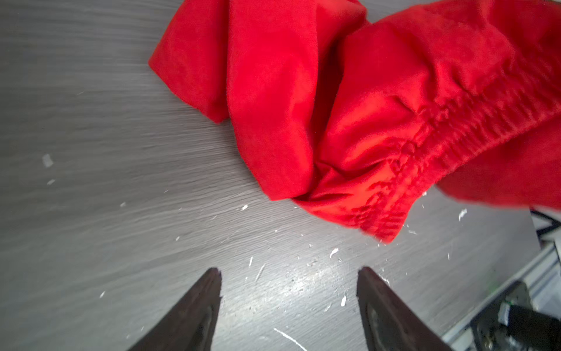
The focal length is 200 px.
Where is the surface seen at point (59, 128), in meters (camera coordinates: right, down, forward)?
(-0.206, -0.034, 0.178)

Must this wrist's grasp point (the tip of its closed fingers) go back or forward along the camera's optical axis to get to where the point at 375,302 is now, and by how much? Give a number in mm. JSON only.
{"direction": "back", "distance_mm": 17}

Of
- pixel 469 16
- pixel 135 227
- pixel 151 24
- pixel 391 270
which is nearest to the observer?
pixel 469 16

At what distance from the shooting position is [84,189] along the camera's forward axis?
0.179 meters

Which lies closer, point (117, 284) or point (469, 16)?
point (469, 16)

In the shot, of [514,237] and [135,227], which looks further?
[514,237]

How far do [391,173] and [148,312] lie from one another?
0.812 feet

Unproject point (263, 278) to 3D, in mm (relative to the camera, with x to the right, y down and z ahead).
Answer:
(-26, 118, 227)

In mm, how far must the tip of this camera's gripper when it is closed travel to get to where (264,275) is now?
151

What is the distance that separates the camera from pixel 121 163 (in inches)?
7.55

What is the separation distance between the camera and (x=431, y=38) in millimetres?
130

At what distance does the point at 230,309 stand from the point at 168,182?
0.467ft

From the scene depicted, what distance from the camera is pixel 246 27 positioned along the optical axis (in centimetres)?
14.7

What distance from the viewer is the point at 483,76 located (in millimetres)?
123

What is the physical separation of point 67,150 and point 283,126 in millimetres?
199

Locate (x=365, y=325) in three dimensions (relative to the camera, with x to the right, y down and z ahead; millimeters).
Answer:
(35, 64, 86)

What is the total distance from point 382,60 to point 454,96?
54mm

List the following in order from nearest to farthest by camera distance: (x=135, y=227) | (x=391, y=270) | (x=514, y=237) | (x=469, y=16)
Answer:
1. (x=469, y=16)
2. (x=135, y=227)
3. (x=391, y=270)
4. (x=514, y=237)

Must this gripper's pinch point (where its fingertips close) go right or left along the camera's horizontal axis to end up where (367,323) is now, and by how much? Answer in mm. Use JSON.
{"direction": "right", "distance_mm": 36}

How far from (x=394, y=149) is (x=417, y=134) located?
0.76 inches

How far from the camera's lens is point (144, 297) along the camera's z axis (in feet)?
0.604

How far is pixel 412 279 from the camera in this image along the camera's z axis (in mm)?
314

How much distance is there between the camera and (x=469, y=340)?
0.343m

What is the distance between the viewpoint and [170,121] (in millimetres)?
214

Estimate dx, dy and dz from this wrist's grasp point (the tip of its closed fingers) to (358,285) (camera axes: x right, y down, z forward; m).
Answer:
(0.036, 0.001, 0.001)

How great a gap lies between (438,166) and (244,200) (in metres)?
0.188

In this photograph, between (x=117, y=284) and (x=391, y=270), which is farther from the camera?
(x=391, y=270)
